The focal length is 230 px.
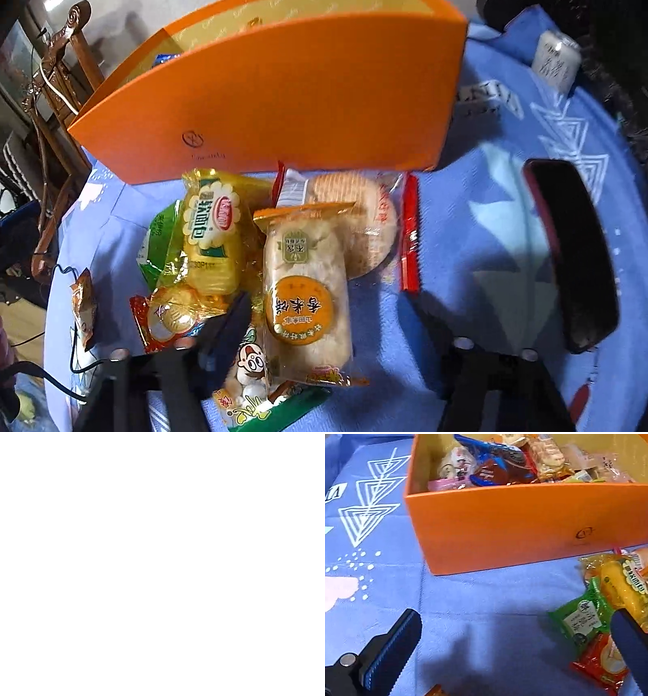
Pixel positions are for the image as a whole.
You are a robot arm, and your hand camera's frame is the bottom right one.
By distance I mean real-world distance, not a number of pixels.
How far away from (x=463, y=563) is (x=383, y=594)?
0.321 feet

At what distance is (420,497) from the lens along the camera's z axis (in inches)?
5.84

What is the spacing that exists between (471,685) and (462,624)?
0.06 m

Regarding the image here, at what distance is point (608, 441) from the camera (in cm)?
34.4

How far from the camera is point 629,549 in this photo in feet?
0.87

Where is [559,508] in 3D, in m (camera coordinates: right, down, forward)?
(0.060, -0.047, 0.180)

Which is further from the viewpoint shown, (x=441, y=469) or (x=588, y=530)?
(x=441, y=469)

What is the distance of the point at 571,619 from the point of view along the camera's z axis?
0.20 meters

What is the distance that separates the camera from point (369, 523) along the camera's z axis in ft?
0.94

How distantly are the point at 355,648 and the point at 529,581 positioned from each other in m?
0.20

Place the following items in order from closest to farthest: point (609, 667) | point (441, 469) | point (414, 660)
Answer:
point (609, 667) → point (414, 660) → point (441, 469)

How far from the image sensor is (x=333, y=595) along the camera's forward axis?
0.23 metres

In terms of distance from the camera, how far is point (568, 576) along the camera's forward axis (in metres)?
0.25

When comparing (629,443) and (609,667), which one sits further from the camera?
(629,443)

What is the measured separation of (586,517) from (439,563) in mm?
148

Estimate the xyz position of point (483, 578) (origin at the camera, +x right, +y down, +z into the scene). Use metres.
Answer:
(-0.004, 0.015, 0.250)

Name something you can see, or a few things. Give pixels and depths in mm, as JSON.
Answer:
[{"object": "orange box", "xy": [545, 517], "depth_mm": 188}, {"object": "red packet", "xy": [601, 660], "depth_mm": 179}, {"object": "green packet", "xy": [578, 619], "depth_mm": 191}]

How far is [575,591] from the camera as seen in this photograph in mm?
242
